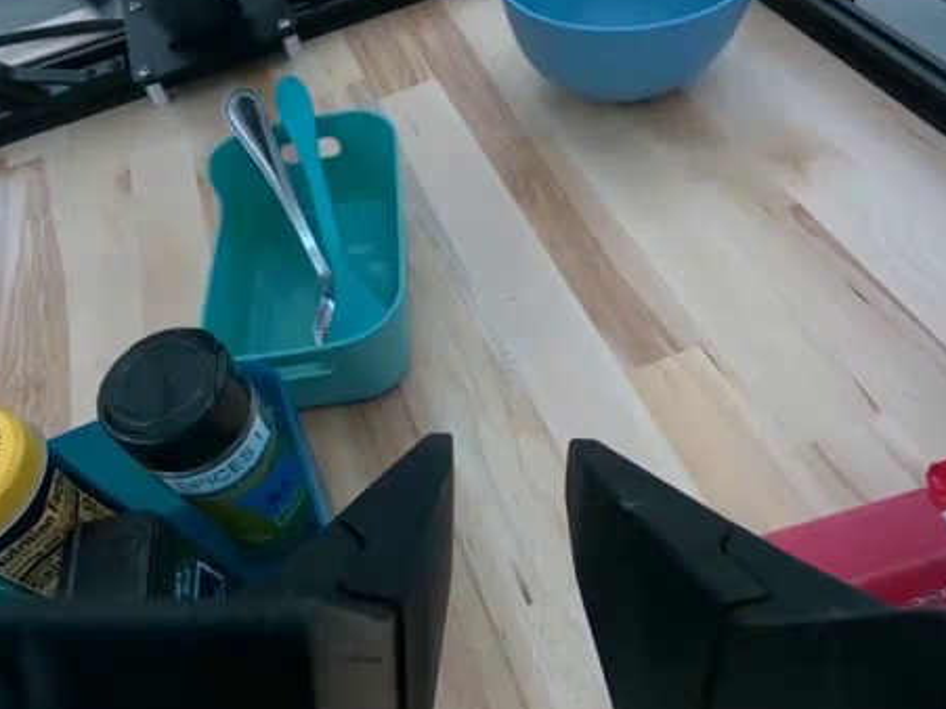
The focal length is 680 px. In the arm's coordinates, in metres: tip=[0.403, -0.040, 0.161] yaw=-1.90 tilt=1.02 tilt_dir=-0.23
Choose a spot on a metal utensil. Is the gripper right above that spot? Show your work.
Metal utensil: at (259, 137)
Going straight down, the gripper lands at: (553, 689)
Error right in the image ≈ -0.128 m
Error up in the image ≈ 0.253 m
Image right, in the arm's axes = (cos(yaw), sin(yaw)) = (cos(-1.90), sin(-1.90)) = (-0.323, -0.946)
Image up, in the arm's axes = (-sin(yaw), cos(yaw)) = (0.946, -0.323)
Move = error right × image right + error up × image up = -0.128 × (-0.323, -0.946) + 0.253 × (0.946, -0.323) = (0.281, 0.039) m
Target = tip + move = (0.403, -0.040) + (0.281, 0.039) = (0.684, -0.001) m
Distance to move = √(0.281² + 0.039²) = 0.284 m
Lined up (within 0.02 m)? 0.284 ≥ 0.02, so no
